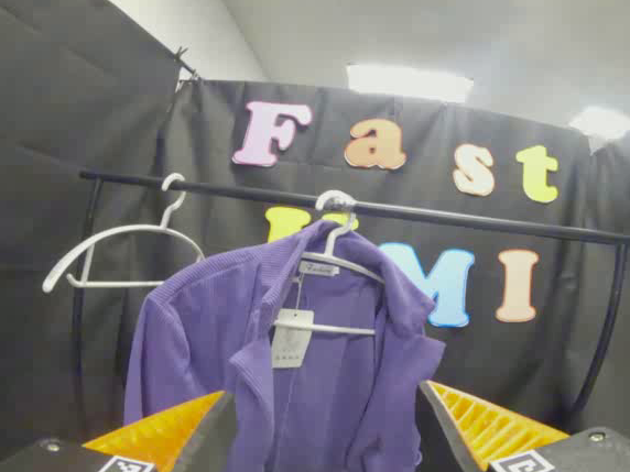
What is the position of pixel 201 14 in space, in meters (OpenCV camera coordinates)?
(-0.754, -1.619, 1.768)

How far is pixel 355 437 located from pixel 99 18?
1.685 m

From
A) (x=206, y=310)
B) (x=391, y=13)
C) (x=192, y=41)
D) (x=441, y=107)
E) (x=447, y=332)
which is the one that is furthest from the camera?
(x=391, y=13)

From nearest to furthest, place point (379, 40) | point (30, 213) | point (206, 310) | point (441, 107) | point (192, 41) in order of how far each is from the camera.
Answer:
1. point (206, 310)
2. point (30, 213)
3. point (441, 107)
4. point (192, 41)
5. point (379, 40)

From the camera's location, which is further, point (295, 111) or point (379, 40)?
point (379, 40)

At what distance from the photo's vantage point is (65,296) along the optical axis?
35.29 inches

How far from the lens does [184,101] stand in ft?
4.653

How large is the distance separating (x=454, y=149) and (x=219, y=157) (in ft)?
3.263

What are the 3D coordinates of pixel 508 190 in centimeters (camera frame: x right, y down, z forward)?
(82.4, -20.6, 132.5)

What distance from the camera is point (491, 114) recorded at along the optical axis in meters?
1.393

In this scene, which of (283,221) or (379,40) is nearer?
(283,221)

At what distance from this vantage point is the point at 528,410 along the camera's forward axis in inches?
42.02

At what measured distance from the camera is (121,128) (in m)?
1.149

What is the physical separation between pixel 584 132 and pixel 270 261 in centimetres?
179.9

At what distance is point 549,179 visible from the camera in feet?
4.297

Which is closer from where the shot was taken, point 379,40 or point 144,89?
point 144,89

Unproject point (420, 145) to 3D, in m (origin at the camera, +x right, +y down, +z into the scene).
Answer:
(0.445, -0.428, 1.389)

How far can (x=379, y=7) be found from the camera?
2007mm

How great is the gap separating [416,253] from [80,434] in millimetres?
1459

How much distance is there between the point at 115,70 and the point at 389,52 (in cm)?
235.4

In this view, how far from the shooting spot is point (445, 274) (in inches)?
49.33

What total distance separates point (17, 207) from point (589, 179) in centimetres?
219.5

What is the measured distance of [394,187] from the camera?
1.369m
